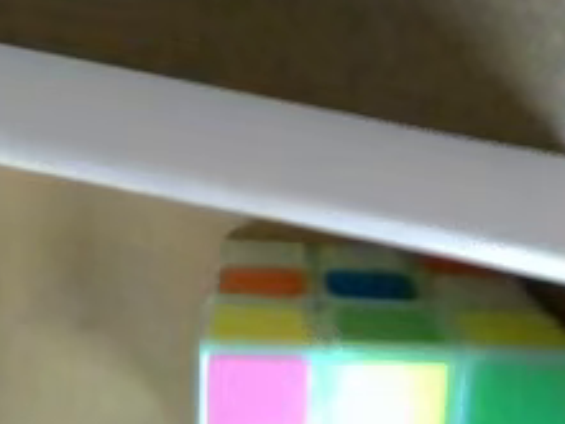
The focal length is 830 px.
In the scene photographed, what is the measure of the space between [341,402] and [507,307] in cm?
3.3

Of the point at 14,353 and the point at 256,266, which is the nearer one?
the point at 256,266

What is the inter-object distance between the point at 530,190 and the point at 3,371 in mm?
120

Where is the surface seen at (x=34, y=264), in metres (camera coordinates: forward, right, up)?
(0.175, -0.054, -0.011)

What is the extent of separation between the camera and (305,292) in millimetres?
145

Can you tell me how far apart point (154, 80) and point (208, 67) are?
13 millimetres

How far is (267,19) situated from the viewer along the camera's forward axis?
166 millimetres

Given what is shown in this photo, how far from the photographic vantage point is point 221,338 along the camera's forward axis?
0.127 metres

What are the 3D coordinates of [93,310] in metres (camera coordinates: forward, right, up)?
(0.178, -0.042, -0.022)

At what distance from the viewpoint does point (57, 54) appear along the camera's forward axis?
6.54 inches

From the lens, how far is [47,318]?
7.02 inches

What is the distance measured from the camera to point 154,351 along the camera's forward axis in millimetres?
181

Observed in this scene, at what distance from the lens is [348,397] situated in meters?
0.126

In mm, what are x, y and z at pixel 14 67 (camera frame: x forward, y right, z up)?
(131, -44, 24)

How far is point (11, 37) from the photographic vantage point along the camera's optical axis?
0.165 meters

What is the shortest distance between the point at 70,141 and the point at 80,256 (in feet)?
0.332

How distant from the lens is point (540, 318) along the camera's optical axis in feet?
0.448

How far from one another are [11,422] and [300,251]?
0.259 ft

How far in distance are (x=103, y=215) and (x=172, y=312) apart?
1.02 inches
